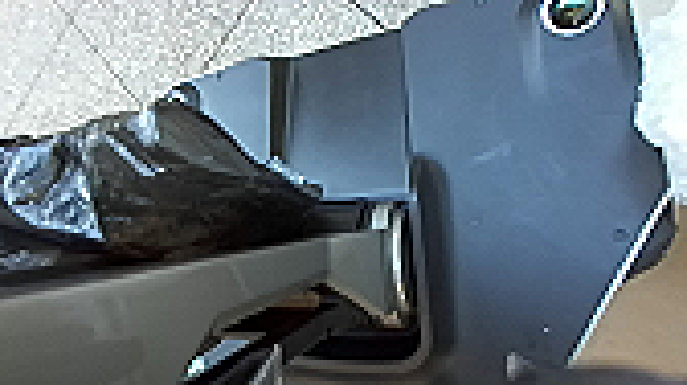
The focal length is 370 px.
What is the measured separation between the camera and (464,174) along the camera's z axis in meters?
0.400

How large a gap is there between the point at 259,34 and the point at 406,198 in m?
0.636

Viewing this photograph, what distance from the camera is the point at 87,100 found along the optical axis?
106.0 centimetres

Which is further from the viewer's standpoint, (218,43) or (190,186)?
(218,43)

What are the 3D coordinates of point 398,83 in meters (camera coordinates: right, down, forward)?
(0.075, -0.145, 0.492)

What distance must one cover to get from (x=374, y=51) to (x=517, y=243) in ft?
1.064

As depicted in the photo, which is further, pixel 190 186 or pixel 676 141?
pixel 676 141

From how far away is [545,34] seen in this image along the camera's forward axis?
1.300 ft

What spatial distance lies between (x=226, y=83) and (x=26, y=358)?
520mm

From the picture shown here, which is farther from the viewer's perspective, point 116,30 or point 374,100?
point 116,30

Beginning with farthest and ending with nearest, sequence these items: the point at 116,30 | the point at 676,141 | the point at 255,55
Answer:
the point at 116,30
the point at 255,55
the point at 676,141

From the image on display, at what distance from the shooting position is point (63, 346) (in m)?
0.107

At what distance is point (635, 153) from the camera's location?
35.2cm

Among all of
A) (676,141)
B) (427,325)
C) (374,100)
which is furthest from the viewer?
(374,100)

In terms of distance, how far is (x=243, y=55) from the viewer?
86.8cm

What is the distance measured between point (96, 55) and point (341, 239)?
3.566 feet

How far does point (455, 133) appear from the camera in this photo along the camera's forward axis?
412 millimetres

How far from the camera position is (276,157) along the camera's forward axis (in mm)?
524

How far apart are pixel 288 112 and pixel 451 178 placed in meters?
0.270

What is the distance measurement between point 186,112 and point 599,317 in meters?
0.383

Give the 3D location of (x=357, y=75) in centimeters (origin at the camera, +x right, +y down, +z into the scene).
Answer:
(2.2, -16.6, 52.6)

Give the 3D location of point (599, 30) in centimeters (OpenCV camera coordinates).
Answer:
(26.3, -16.6, 37.7)

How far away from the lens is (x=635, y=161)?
0.351 metres
